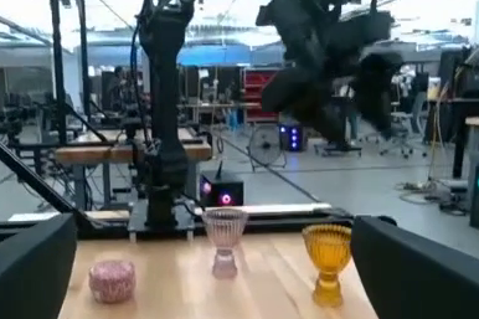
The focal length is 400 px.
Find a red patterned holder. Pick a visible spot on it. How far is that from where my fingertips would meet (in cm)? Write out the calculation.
Where the fingertips would meet: pixel (220, 233), depth ~ 10.9 cm
Red patterned holder: pixel (112, 273), depth ~ 53.0 cm
Forward = object depth - fingertip depth = 53.0 - 10.9 = 42.1 cm
Right of the fingertips ~ -10.1 cm
Down from the fingertips ~ 12.5 cm
Straight-line distance = sqrt(forward**2 + right**2 + down**2) = sqrt(42.1**2 + (-10.1)**2 + 12.5**2) = 45.1 cm
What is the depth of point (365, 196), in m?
3.946
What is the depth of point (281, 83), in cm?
43.9
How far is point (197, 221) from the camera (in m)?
0.805
